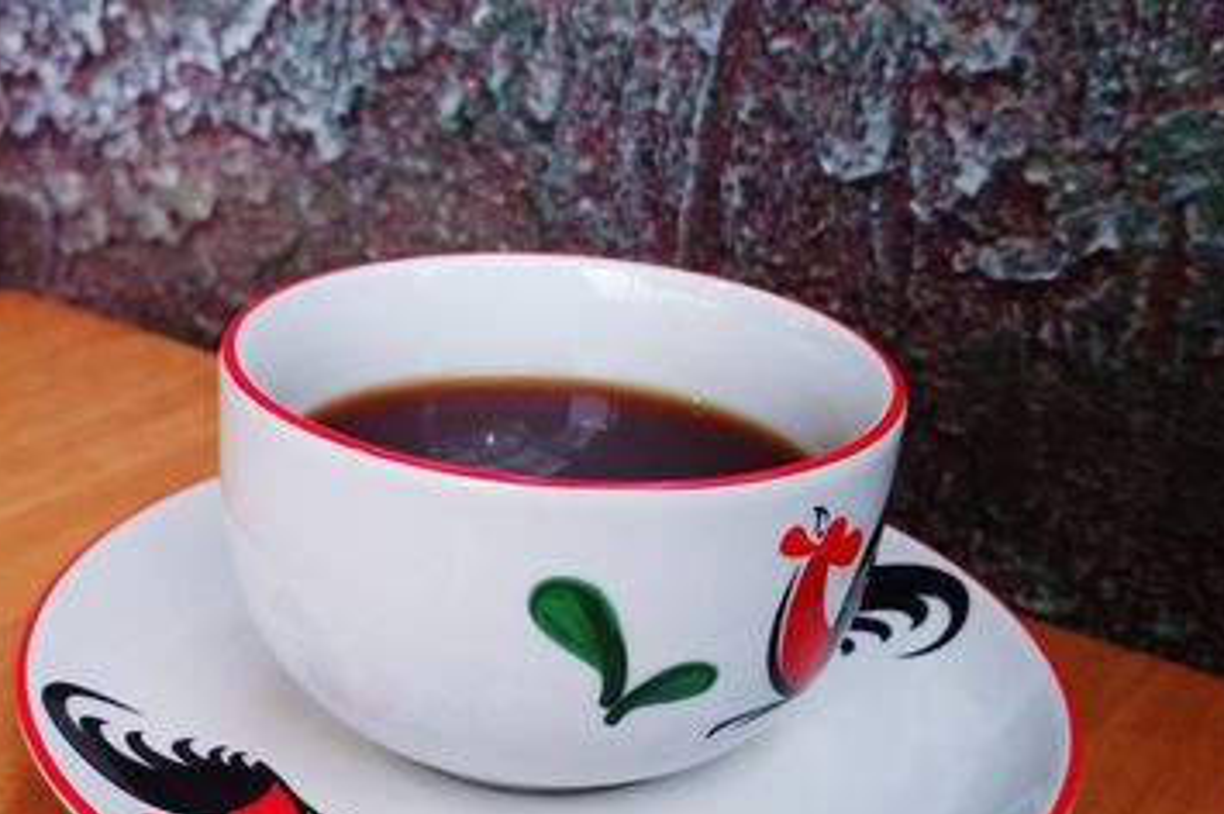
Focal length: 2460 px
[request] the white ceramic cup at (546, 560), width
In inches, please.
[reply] Approximately 3.3 inches.
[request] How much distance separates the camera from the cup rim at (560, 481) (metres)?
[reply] Around 0.300 metres.
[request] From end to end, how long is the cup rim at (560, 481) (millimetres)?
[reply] Around 89 millimetres long.
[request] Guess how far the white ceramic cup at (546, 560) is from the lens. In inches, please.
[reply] Estimated at 11.9 inches.
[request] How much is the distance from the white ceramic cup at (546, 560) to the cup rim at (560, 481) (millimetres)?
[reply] roughly 10 millimetres
